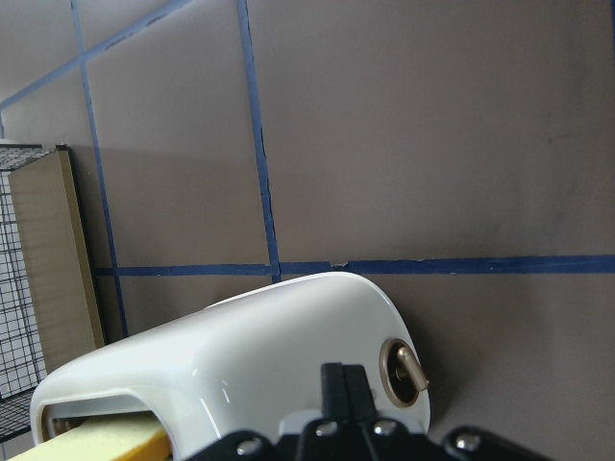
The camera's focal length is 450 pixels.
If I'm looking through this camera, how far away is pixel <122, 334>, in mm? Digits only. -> 524
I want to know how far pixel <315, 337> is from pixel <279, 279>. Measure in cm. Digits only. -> 14.0
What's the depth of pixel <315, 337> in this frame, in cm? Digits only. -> 23.3
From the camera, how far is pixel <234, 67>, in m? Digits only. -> 0.364
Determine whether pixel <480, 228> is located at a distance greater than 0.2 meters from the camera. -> yep
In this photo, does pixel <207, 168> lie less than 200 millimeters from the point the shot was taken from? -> nope
